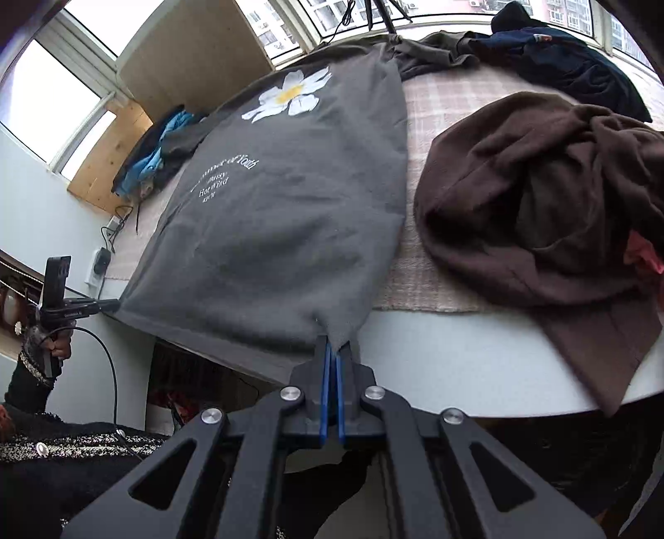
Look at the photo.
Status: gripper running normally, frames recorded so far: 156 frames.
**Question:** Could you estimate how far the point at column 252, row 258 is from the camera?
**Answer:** 20.7 cm

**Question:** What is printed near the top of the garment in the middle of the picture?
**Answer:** A daisy-like flower

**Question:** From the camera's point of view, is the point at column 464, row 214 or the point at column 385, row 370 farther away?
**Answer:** the point at column 385, row 370

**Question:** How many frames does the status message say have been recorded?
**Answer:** The status message says 156 frames have been recorded.

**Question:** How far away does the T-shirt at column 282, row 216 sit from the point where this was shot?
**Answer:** 21.1 cm

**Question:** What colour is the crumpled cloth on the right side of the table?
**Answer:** Dark brown

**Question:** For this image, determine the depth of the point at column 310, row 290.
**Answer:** 18.3 cm

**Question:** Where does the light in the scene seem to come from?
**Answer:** Daylight comes in through the windows at the top and left of the picture.

